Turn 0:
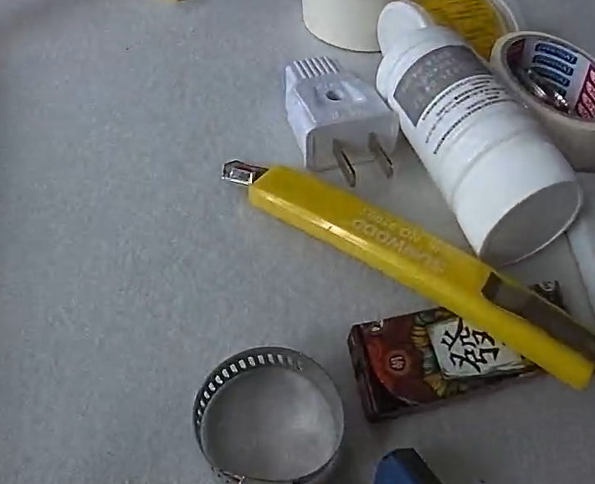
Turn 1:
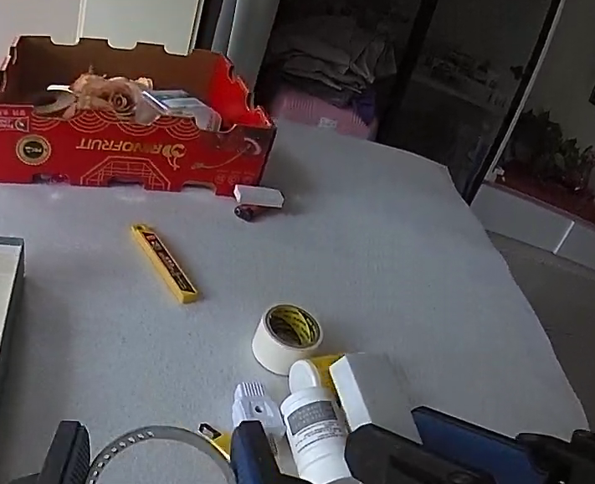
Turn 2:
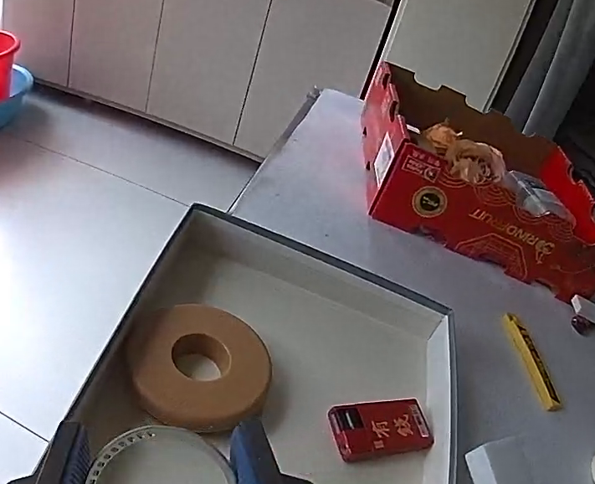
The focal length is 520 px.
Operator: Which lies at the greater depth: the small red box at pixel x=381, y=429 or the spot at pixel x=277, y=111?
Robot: The spot at pixel x=277, y=111 sits farther back.
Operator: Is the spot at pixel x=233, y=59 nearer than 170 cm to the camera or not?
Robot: yep
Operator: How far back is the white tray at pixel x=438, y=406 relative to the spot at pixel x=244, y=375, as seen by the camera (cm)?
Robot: It's 4.8 cm farther away.
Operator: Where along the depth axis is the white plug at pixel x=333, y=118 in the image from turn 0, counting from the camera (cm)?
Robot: Close to 15.7 cm.
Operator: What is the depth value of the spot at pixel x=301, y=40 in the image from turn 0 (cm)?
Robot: Somewhere near 21.3 cm.
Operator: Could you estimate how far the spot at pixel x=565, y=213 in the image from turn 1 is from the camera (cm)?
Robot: I'd say 198.7 cm.
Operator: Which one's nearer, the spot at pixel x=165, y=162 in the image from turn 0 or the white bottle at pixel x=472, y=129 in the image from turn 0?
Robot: The white bottle at pixel x=472, y=129 in the image from turn 0 is nearer.
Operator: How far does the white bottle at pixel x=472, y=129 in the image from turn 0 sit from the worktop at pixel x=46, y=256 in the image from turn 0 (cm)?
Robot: About 13.3 cm, straight-line.
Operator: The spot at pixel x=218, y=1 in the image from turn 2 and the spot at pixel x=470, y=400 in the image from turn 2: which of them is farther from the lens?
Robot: I think the spot at pixel x=218, y=1 in the image from turn 2.
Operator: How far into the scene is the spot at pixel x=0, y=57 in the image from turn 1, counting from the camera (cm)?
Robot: Roughly 111.4 cm.
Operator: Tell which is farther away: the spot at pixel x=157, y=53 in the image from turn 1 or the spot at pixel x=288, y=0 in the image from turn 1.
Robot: I think the spot at pixel x=288, y=0 in the image from turn 1.
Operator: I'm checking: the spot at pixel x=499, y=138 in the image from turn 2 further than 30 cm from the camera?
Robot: yep
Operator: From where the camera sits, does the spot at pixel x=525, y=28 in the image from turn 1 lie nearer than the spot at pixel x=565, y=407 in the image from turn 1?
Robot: nope
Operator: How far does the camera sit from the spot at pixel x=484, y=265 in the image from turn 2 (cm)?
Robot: It's roughly 52.0 cm from the lens.
